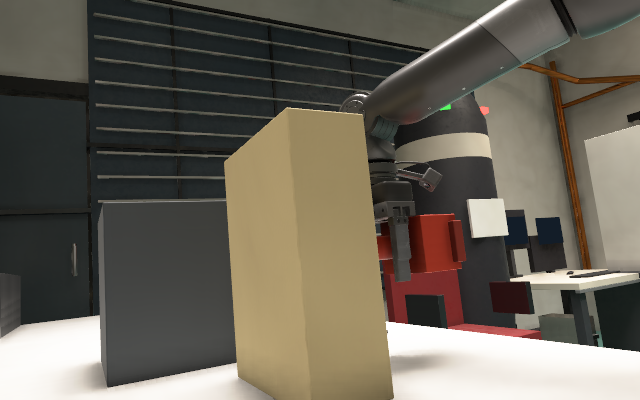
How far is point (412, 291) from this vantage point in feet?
7.901

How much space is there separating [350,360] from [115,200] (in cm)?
290.9

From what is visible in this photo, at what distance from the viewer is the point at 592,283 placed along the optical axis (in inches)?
105.63

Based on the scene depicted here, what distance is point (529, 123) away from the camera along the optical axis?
535.7cm

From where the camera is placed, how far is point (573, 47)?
17.659ft

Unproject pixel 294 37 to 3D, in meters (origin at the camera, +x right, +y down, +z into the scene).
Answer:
(-0.223, -1.419, 3.885)

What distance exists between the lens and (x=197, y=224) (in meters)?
0.681

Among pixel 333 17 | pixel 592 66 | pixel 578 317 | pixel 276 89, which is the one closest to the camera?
pixel 578 317

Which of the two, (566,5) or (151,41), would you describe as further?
(151,41)

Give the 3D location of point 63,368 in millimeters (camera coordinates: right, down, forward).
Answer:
(-440, 289, 763)

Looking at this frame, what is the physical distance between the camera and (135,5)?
328.1cm

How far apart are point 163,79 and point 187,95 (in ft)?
0.654

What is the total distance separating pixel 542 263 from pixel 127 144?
335.3 cm

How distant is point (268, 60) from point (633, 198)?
290.8 cm

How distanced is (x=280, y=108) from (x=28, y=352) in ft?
9.635

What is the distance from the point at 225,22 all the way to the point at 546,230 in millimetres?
3153

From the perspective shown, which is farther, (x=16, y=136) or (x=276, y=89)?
(x=276, y=89)

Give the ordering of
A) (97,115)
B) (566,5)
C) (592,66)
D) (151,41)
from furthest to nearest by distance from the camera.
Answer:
(592,66), (151,41), (97,115), (566,5)

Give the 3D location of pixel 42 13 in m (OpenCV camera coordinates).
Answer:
(-1.910, -1.284, 3.062)

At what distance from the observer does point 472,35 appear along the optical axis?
1.734 feet

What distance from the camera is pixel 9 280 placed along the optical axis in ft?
5.059

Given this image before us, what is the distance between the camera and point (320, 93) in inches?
154.06

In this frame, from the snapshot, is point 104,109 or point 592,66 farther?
point 592,66
